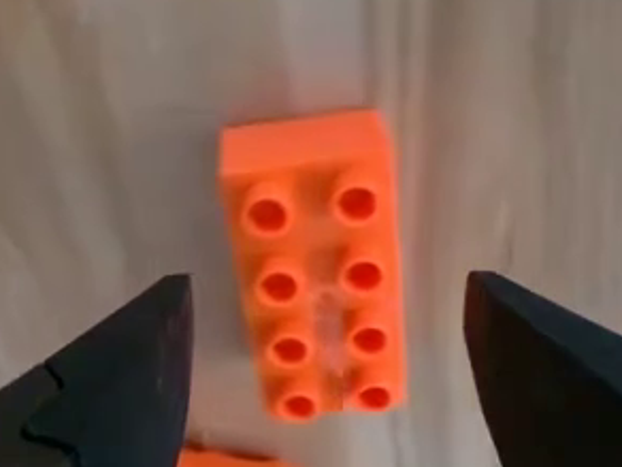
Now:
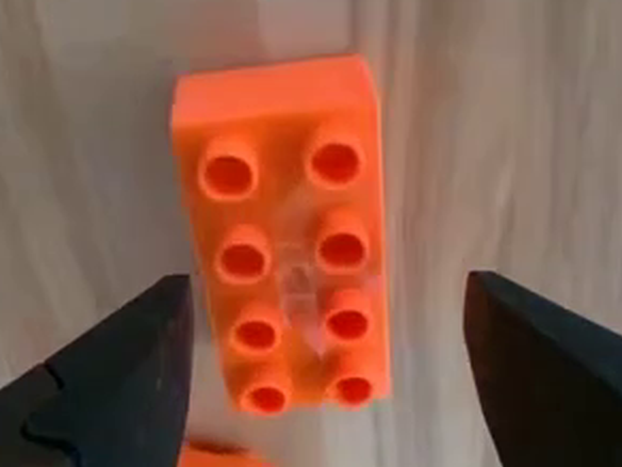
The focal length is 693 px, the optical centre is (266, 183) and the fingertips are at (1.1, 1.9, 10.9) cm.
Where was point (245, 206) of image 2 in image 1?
[281, 241]
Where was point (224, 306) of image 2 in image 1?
[263, 326]
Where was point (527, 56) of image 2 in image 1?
[519, 108]
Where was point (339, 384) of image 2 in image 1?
[362, 393]
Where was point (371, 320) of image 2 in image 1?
[389, 336]
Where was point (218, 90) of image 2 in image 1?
[256, 142]
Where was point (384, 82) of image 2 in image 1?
[397, 132]
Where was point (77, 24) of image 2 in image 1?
[136, 88]
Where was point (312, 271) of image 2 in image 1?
[338, 296]
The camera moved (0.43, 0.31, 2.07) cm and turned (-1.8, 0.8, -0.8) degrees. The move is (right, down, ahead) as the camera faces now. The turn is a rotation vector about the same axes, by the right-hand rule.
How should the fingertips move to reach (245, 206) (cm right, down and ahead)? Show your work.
Same point in image 1: (281, 241)
Lens distortion: small
With the camera's turn undone = (281, 241) rotated by (1.8, -0.8, 0.8) degrees = (271, 219)
Parallax in x = 271 − 245 = 26 px
Pixels from centre = 271 − 266 = 5 px
Depth = (focal length × move right − pixels from centre × move ahead) / parallax = (693 × 0.43 − 5 × 2.07) / 26 = (297.99 − 10.35) / 26 = 287.64 / 26 = 11.1 cm
Right of the camera = (x − centre x) × depth / focal length = (245 − 266) × 11.1 / 693 = -0.3 cm
Down from the camera = (y − centre y) × depth / focal length = (206 − 183) × 11.1 / 693 = 0.4 cm
From the fingertips = (right, down, depth) − fingertips = (-0.3, 0.4, 11.1) − (1.1, 1.9, 10.9) = (-1.4, -1.5, 0.2) cm
If I closed now, would that point be between the fingertips? maybe
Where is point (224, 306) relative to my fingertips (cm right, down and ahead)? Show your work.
Same point in image 1: (263, 326)
Lens distortion: small
With the camera's turn undone = (263, 326) rotated by (1.8, -0.8, 0.8) degrees = (252, 303)
Parallax in x = 252 − 224 = 28 px
Pixels from centre = 252 − 266 = -14 px
Depth = (focal length × move right − pixels from centre × move ahead) / parallax = (693 × 0.43 − (-14) × 2.07) / 28 = (297.99 − (-28.98)) / 28 = 326.97 / 28 = 11.7 cm
Right of the camera = (x − centre x) × depth / focal length = (224 − 266) × 11.7 / 693 = -0.7 cm
Down from the camera = (y − centre y) × depth / focal length = (306 − 183) × 11.7 / 693 = 2.1 cm
From the fingertips = (right, down, depth) − fingertips = (-0.7, 2.1, 11.7) − (1.1, 1.9, 10.9) = (-1.8, 0.2, 0.8) cm
If I closed now, would that point be between the fingertips? maybe
